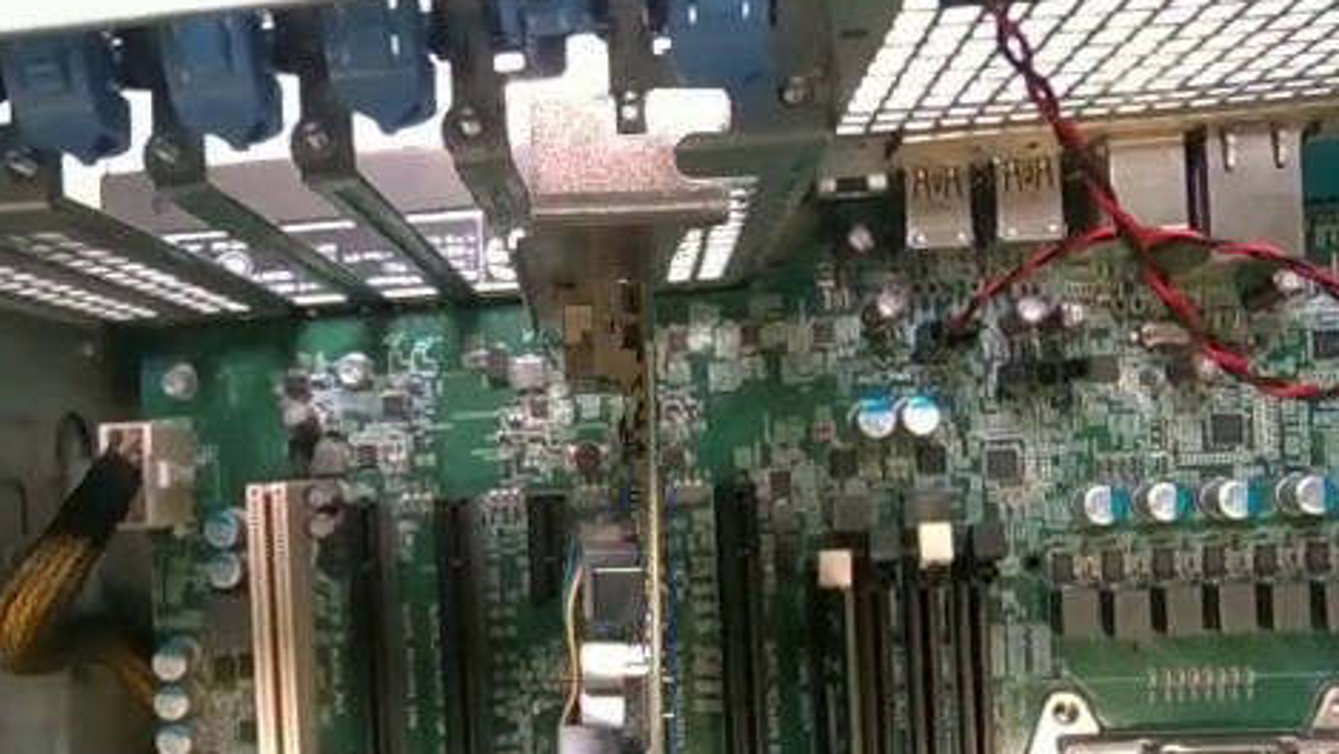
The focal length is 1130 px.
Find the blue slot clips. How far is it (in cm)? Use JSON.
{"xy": [349, 67], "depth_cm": 13.2}
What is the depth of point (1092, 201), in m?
0.22
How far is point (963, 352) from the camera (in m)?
0.23
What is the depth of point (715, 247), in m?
0.20
